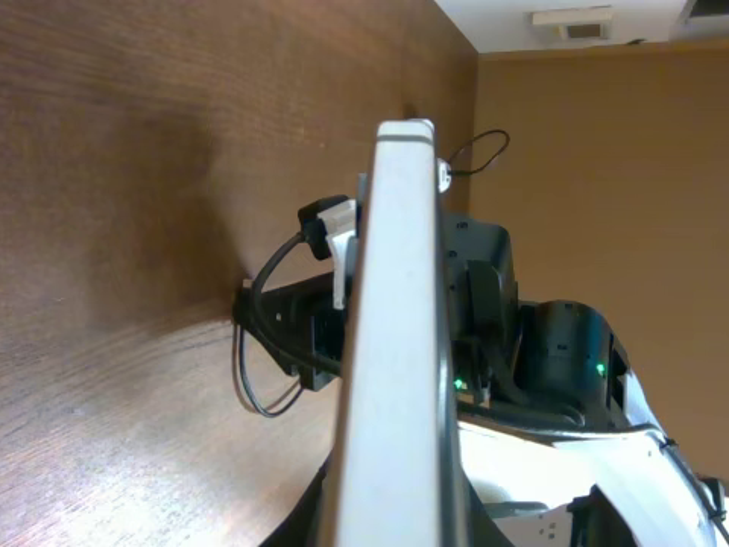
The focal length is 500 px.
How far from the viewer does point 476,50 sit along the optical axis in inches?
40.18

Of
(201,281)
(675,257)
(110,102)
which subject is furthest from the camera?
(675,257)

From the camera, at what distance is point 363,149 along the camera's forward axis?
0.600 meters

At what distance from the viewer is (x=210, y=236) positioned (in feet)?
1.261

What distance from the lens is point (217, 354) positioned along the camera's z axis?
0.406 m

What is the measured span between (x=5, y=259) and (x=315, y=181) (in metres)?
0.294

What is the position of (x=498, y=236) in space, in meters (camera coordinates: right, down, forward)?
(0.076, -0.021, 0.274)

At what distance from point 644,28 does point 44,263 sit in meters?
0.941

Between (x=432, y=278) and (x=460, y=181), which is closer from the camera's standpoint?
(x=432, y=278)

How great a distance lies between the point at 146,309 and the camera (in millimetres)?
338

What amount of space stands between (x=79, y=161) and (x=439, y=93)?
666mm

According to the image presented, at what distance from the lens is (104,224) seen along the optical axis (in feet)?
0.995

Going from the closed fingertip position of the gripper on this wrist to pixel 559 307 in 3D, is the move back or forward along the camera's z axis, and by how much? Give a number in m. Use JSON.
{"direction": "forward", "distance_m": 0.220}

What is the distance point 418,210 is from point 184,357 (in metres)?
0.321

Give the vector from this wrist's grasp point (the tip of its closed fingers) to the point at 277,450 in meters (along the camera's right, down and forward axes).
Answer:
(-0.093, 0.144, 0.407)

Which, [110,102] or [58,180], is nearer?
[58,180]

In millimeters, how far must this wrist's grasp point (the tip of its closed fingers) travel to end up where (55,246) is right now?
257

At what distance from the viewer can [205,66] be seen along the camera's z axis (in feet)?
1.180

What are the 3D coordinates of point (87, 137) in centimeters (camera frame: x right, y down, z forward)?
(-15.5, -7.6, 28.8)

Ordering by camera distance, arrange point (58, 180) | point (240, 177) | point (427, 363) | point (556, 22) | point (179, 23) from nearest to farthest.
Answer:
1. point (427, 363)
2. point (58, 180)
3. point (179, 23)
4. point (240, 177)
5. point (556, 22)

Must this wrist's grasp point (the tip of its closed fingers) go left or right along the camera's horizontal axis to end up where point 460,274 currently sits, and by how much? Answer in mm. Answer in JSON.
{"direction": "right", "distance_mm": 47}

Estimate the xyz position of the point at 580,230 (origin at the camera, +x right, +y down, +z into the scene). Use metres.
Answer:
(0.444, -0.089, 0.979)

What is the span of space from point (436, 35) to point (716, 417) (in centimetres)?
87.7

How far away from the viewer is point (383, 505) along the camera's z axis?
6.2 centimetres

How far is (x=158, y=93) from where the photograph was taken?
0.327 meters

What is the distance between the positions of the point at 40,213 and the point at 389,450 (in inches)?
10.72
